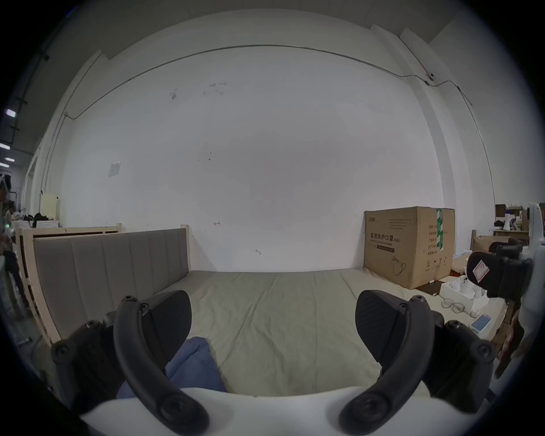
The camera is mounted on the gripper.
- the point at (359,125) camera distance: 1.28 m
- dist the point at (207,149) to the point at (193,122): 0.37 m
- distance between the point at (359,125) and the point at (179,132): 1.75 m
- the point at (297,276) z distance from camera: 1.12 m
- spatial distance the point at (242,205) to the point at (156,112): 1.52 m
